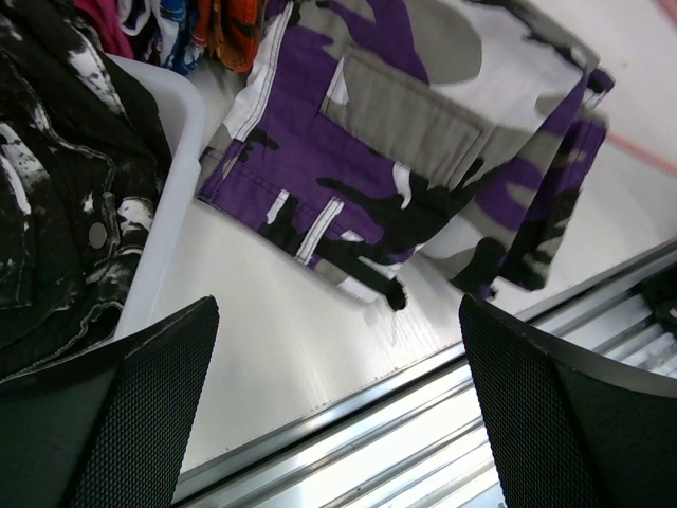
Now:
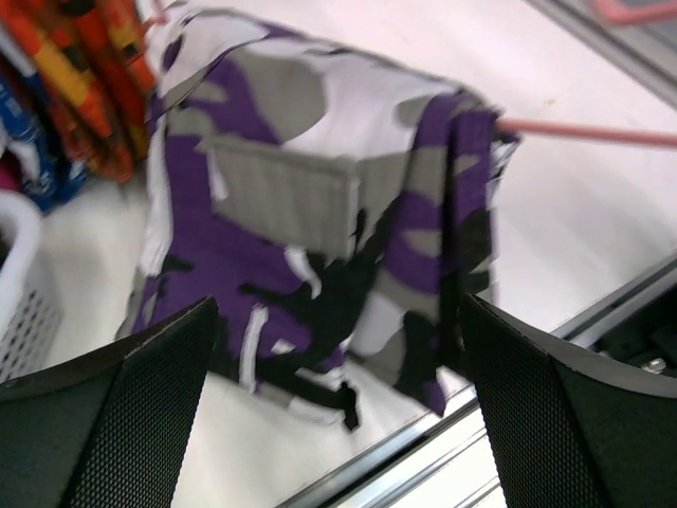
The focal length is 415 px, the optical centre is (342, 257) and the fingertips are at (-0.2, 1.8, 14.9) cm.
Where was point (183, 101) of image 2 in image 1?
[325, 1]
